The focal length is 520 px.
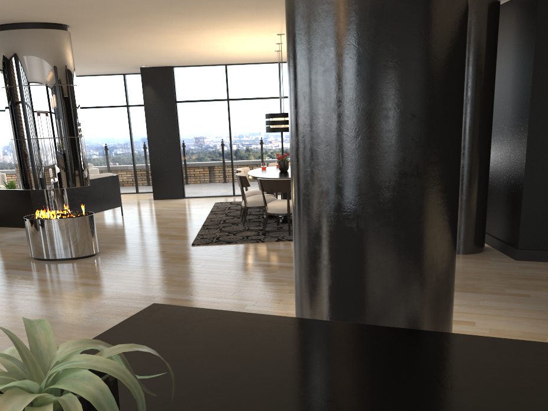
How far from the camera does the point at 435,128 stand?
232 cm

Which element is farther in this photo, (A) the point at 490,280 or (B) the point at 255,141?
(B) the point at 255,141

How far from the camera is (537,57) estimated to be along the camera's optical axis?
5.32 m

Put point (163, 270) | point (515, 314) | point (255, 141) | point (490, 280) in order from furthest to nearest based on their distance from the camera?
1. point (255, 141)
2. point (163, 270)
3. point (490, 280)
4. point (515, 314)

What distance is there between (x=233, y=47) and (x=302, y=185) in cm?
679

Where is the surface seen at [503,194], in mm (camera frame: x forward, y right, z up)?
(5991, 2628, 119)

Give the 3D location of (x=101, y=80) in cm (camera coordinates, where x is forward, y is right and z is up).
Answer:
(1236, -395, 283)

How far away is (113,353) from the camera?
2.59 feet

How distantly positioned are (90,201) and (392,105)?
753 cm

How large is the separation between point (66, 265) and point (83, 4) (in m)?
2.90

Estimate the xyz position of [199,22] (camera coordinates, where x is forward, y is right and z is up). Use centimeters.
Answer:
(646, -89, 215)

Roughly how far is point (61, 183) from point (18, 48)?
1535 mm

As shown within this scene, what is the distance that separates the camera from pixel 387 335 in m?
1.25

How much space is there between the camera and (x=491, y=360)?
1096mm

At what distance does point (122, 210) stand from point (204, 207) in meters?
1.61

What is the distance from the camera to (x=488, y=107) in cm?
576

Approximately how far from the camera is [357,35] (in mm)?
2163

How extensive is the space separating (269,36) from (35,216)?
4.05m

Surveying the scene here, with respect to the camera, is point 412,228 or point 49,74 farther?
point 49,74

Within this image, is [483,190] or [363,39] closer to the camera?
[363,39]

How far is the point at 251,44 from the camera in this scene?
846cm

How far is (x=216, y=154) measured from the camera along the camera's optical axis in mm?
11460

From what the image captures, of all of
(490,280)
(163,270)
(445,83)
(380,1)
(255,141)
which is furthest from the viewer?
(255,141)
